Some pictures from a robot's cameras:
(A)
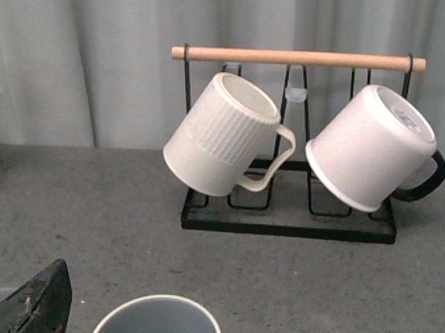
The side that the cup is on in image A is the right.
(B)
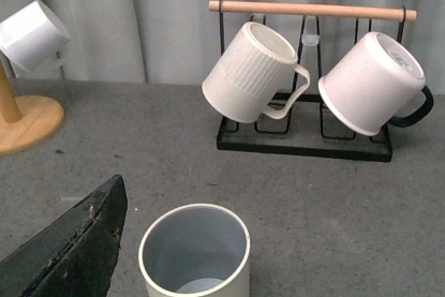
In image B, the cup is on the right.
